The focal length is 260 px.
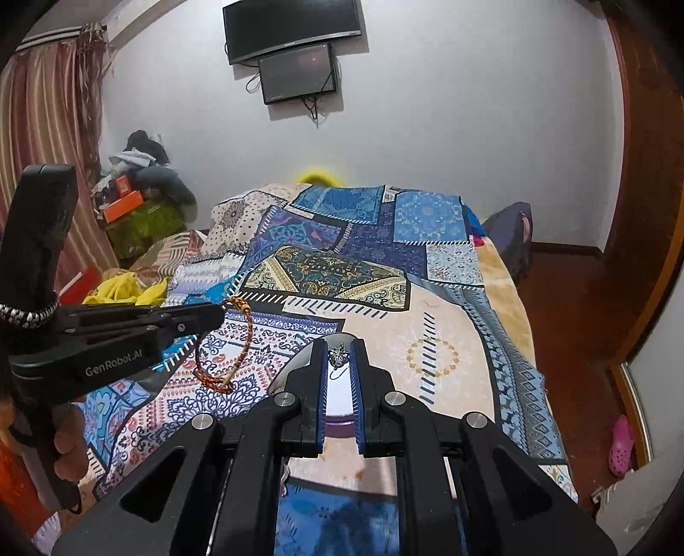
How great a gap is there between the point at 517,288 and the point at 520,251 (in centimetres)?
20.7

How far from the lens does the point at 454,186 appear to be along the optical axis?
1.29m

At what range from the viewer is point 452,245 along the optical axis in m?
0.59

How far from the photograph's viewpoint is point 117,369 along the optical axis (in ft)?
0.27

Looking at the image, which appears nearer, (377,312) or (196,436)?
(196,436)

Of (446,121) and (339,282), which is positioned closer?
(339,282)

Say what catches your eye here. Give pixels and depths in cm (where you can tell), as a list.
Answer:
- small silver earring [339,356]
- bracelet [246,337]
- round tin [339,397]: 20.6 cm

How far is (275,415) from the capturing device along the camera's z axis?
0.07 meters

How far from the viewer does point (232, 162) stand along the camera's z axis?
1428 millimetres

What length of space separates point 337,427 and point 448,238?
0.55 metres

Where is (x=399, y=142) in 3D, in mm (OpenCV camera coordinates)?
(354, -733, 1216)

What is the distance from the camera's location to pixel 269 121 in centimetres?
125.2

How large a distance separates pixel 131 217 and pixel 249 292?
4.671 ft

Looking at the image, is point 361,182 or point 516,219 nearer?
point 516,219

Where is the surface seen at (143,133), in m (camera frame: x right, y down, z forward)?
(-1.361, -1.073, 1.309)

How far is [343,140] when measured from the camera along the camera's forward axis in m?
1.26

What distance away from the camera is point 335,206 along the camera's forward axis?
77.5 centimetres

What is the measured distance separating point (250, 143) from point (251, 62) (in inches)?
20.17
